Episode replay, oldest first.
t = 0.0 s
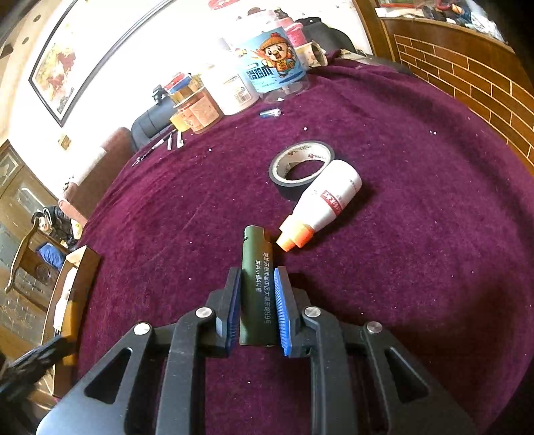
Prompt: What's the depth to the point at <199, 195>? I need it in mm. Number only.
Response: 233

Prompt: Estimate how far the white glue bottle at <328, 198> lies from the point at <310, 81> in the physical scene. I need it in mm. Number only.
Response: 277

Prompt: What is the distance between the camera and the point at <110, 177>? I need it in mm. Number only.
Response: 1255

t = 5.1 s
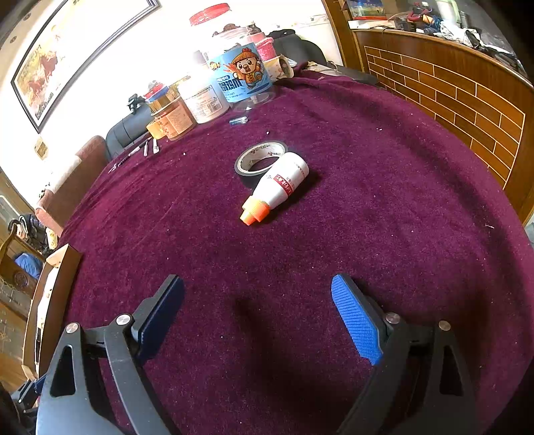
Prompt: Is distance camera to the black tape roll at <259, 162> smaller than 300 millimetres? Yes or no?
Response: Yes

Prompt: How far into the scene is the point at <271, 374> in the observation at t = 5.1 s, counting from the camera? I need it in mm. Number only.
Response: 92

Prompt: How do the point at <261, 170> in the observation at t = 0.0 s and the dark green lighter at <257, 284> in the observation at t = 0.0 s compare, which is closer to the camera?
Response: dark green lighter at <257, 284> in the observation at t = 0.0 s

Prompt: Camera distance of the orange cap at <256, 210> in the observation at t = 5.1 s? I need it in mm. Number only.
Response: 158

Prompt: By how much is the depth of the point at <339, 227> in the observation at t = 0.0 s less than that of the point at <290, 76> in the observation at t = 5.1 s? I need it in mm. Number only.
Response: 244

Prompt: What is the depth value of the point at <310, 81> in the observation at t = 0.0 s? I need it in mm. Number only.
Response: 282

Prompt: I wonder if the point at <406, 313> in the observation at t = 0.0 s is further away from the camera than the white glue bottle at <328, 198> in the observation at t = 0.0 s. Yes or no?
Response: No

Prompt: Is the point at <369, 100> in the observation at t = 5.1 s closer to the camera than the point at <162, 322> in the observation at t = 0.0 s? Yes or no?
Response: No

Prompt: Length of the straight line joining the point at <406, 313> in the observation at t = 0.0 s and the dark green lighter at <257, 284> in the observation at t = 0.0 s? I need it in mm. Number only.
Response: 85

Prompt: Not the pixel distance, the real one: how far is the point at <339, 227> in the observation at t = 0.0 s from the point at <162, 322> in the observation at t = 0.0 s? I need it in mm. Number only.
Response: 160

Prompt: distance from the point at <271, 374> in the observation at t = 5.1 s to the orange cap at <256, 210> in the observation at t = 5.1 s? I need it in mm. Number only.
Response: 115

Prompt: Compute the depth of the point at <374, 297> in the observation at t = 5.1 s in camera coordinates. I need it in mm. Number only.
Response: 98

